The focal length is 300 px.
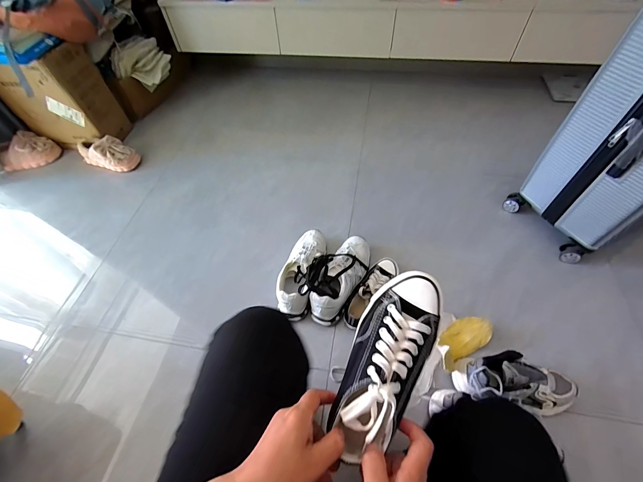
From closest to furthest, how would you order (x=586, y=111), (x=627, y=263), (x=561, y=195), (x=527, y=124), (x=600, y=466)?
(x=600, y=466) → (x=586, y=111) → (x=561, y=195) → (x=627, y=263) → (x=527, y=124)

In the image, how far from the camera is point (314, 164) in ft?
4.065

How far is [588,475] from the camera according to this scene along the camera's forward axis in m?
0.644

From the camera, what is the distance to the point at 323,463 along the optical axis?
286mm

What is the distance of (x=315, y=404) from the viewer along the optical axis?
0.331m

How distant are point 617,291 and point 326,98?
4.905ft

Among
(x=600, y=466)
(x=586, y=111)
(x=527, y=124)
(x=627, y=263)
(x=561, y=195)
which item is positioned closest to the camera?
(x=600, y=466)

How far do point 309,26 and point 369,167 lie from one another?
28.06 inches

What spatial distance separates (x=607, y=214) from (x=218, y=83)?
6.268ft

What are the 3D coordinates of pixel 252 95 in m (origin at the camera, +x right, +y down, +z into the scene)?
(-0.421, -0.887, 1.823)

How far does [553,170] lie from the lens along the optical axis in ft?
2.899

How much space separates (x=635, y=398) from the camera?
726mm

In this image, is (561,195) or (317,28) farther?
(317,28)

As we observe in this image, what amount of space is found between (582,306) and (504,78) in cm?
121.0

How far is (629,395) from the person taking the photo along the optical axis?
2.389 ft

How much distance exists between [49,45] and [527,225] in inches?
74.87

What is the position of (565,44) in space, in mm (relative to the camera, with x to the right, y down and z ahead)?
(1062, -855, 1306)

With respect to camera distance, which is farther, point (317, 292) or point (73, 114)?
point (73, 114)

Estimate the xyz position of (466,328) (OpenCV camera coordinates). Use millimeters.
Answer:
(387, 235, 804)

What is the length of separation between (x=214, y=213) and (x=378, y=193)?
613 millimetres

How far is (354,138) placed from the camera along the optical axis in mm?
1349

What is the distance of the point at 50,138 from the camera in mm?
1460

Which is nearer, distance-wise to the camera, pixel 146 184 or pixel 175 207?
pixel 175 207
